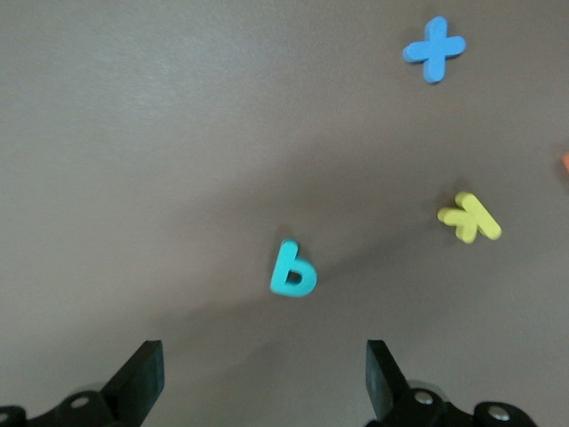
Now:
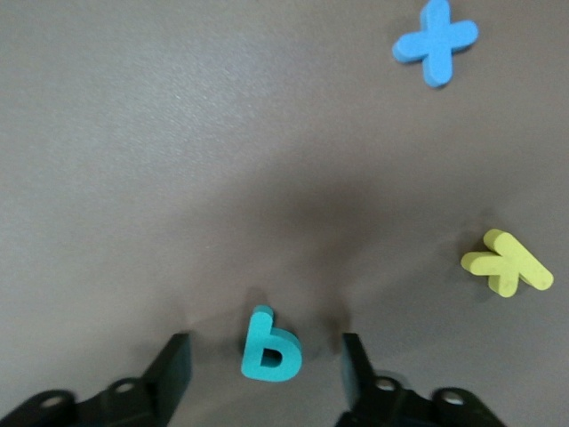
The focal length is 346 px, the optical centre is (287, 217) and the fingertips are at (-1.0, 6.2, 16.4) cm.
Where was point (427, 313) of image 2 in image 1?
[409, 252]
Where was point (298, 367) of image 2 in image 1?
[313, 286]
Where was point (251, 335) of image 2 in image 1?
[279, 261]
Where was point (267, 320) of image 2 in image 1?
[292, 249]
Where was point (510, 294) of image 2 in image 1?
[470, 241]
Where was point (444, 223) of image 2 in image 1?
[427, 186]
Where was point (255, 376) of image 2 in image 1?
[280, 292]
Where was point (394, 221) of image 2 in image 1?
[391, 182]
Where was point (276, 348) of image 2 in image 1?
[298, 271]
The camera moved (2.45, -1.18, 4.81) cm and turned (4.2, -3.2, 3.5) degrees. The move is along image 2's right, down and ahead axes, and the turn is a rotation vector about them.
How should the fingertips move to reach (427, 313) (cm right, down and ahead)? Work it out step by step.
Same point in image 1: (409, 252)
Lens distortion: small
Without the rotation = (409, 252) rotated by (-4.2, 3.2, -3.5) degrees = (435, 271)
Shift in y = 271 − 313 = -42 px
Pixels from centre = 271 − 217 = 54 px
Depth = (focal length × move down − pixels from centre × move ahead) / shift = (346 × (-1.18) − 54 × 4.81) / (-42) = (-408.28 − 259.74) / (-42) = -668.02 / (-42) = 15.9 cm
Right of the camera = (x − centre x) × depth / focal length = (427 − 287) × 15.9 / 346 = 6.4 cm
Down from the camera = (y − centre y) × depth / focal length = (313 − 217) × 15.9 / 346 = 4.4 cm
Offset = (right, down, depth) − fingertips = (6.4, 4.4, 15.9) − (-1.0, 6.2, 16.4) = (7.4, -1.8, -0.5) cm
Would closing now pinch that exact spot? no
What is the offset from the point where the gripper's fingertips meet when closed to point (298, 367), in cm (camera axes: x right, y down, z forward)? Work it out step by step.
Same point in image 1: (313, 286)
Lens distortion: small
Without the rotation = (313, 286) rotated by (-4.2, 3.2, -3.5) degrees = (338, 311)
Shift in y = 311 − 367 = -56 px
Pixels from centre = 311 − 217 = 94 px
Depth = (focal length × move down − pixels from centre × move ahead) / shift = (346 × (-1.18) − 94 × 4.81) / (-56) = (-408.28 − 452.14) / (-56) = -860.42 / (-56) = 15.4 cm
Right of the camera = (x − centre x) × depth / focal length = (298 − 287) × 15.4 / 346 = 0.5 cm
Down from the camera = (y − centre y) × depth / focal length = (367 − 217) × 15.4 / 346 = 6.7 cm
Offset = (right, down, depth) − fingertips = (0.5, 6.7, 15.4) − (-1.0, 6.2, 16.4) = (1.5, 0.5, -1.0) cm
Would closing now pinch that exact spot? yes
